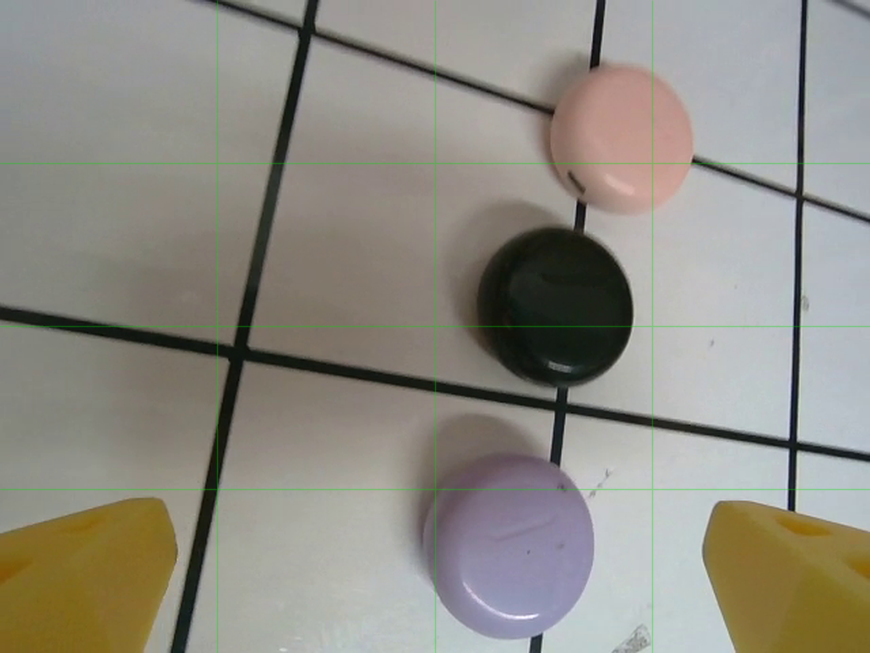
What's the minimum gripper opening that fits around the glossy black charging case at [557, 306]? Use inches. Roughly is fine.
Best guess: 2 inches.
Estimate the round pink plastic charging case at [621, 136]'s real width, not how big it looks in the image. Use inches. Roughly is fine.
roughly 2 inches
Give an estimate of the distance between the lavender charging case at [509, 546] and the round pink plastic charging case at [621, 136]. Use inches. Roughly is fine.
Somewhere around 5 inches.
